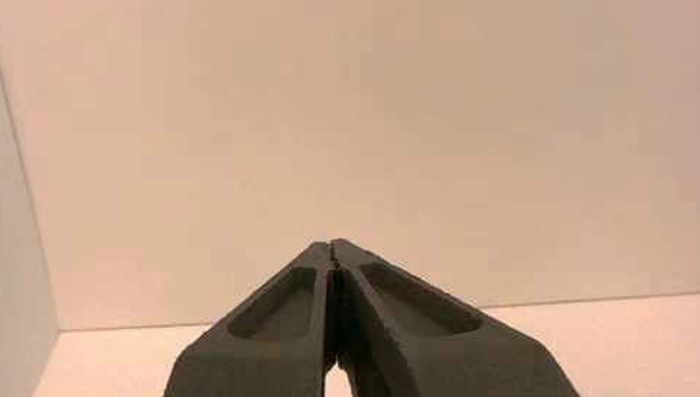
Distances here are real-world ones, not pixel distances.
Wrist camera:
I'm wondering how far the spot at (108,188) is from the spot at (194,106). 13.5 cm
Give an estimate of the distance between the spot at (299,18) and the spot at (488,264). 35.8 cm
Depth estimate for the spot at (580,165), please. 69.6 cm
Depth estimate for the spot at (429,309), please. 10.0 cm
